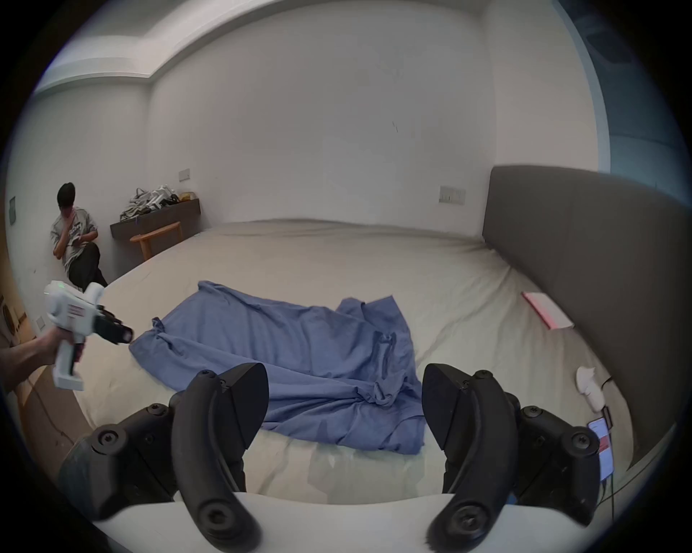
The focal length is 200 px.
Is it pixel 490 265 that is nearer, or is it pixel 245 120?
pixel 490 265

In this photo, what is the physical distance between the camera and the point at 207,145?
118.3 centimetres

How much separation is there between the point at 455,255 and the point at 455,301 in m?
0.413

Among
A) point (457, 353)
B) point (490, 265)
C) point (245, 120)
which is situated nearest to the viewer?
point (457, 353)

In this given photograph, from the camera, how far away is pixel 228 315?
47.8 cm

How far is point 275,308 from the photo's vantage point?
498 millimetres

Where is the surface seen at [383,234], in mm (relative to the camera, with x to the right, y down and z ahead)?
(211, -240, 1122)

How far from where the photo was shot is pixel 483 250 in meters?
0.979

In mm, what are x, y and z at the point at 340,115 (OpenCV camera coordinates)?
(-39, -1004, 1017)

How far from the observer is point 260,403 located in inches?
3.51

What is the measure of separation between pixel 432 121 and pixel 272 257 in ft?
3.972

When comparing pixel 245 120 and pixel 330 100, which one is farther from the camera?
pixel 245 120

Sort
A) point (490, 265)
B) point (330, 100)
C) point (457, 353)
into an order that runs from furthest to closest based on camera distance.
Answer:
point (330, 100), point (490, 265), point (457, 353)

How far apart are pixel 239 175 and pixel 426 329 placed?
1571mm

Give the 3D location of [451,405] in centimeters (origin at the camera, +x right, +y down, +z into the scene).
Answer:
(4.7, 5.8, 7.2)

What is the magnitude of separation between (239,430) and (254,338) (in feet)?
1.274

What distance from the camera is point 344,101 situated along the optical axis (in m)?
0.968

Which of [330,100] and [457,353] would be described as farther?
[330,100]

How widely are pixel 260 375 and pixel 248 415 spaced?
2.5 centimetres

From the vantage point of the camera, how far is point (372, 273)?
27.40 inches

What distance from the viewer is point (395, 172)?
3.735 feet

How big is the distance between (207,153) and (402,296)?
1.804 meters

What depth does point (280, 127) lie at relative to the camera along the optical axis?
3.578ft
